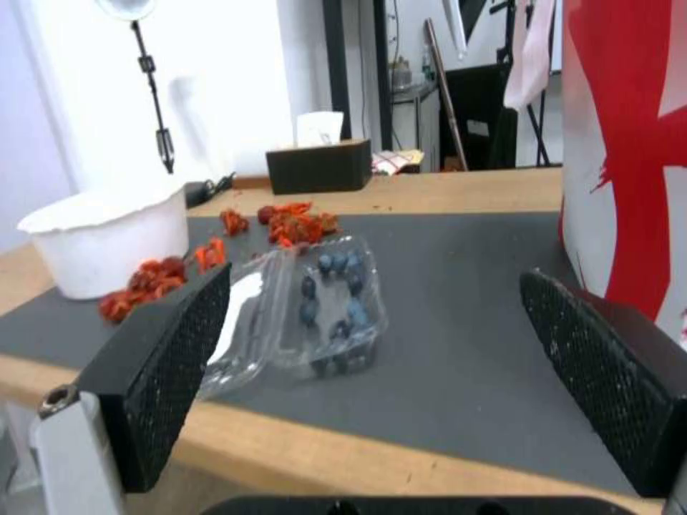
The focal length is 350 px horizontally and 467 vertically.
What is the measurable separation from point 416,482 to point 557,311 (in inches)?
6.10

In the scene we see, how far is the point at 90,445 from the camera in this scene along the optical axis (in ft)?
0.199

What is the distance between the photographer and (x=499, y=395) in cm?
26.6

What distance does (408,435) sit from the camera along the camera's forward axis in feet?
0.820

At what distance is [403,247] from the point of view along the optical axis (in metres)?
0.503

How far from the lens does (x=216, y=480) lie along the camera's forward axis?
10.73 inches

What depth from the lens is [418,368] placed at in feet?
0.995

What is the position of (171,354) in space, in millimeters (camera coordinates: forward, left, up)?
(82, 41, -17)

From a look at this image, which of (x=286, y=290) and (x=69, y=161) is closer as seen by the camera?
(x=286, y=290)

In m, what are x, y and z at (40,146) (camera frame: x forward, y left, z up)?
(1.129, 0.998, 0.275)

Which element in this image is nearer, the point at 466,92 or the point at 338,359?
the point at 338,359

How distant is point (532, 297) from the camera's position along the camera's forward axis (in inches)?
4.53

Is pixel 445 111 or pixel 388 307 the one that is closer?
pixel 388 307

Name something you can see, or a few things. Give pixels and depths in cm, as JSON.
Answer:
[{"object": "lid", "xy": [244, 322], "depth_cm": 35.2}, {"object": "takeout bag", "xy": [630, 144], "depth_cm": 21.4}, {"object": "takeout container", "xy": [336, 308], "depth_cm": 40.0}]

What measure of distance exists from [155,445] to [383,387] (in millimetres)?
232

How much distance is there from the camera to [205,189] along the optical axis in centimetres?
87.9

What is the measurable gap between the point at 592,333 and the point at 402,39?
2.713m

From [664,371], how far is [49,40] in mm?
1498
